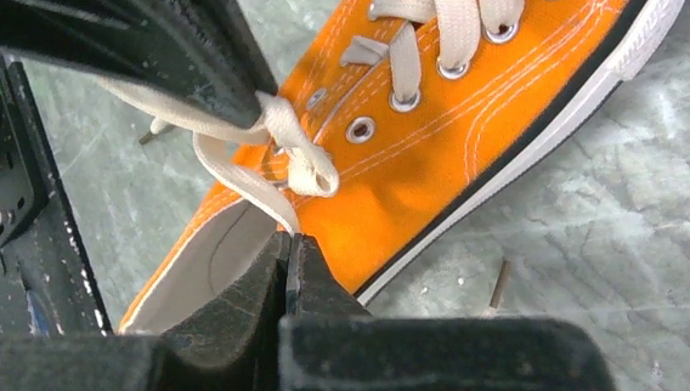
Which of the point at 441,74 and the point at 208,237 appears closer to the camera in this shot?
the point at 441,74

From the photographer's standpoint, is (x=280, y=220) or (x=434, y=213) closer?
(x=280, y=220)

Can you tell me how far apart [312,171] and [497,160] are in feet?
0.184

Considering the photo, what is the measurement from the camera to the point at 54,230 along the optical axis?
0.341 m

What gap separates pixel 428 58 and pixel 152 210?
195 mm

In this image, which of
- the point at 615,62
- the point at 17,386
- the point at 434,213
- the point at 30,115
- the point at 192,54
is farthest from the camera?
the point at 30,115

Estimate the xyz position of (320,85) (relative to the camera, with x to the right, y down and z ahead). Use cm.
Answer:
(-0.8, -3.5, 16.6)

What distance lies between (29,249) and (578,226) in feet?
1.139

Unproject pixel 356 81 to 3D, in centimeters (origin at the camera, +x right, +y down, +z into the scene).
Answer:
(0.3, -3.3, 15.3)

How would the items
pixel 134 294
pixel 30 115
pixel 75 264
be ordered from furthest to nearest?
pixel 30 115, pixel 75 264, pixel 134 294

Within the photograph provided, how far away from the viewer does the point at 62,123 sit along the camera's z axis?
33.9 centimetres

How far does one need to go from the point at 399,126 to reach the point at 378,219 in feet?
0.100

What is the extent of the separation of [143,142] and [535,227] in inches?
8.36

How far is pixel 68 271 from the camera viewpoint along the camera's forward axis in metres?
0.331

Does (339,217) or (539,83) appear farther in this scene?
(339,217)

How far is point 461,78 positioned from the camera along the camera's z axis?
0.509 ft

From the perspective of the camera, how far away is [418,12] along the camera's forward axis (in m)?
0.150

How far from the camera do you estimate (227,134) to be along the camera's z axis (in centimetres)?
14.4

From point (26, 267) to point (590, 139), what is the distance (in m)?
0.360

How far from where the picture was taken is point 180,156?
27.6 cm

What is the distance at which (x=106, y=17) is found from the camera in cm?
10.9

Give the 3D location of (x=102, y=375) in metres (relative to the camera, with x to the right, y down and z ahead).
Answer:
(-0.015, 0.011, 0.032)

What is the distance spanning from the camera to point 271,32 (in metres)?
0.243
